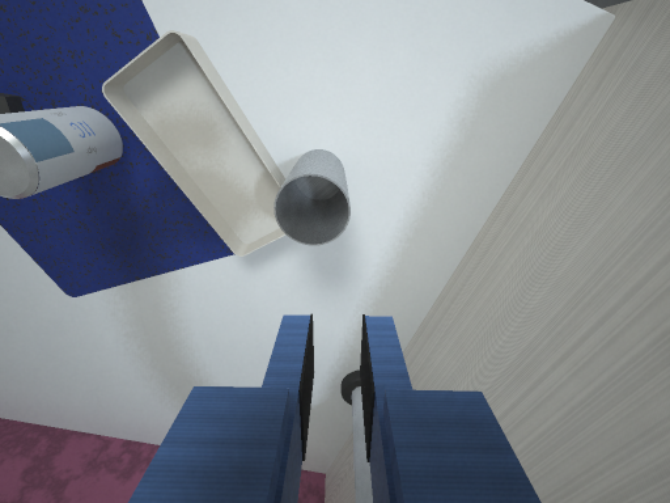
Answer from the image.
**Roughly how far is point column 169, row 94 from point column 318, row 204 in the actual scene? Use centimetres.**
20.1

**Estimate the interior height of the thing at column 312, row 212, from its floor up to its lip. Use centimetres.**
11.3

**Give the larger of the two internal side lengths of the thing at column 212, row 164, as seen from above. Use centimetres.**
22.2

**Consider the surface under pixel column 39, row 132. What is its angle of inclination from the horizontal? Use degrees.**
90

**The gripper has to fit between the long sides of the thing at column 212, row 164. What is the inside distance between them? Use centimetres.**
10.0

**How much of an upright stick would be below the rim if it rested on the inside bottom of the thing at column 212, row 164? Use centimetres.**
3.2

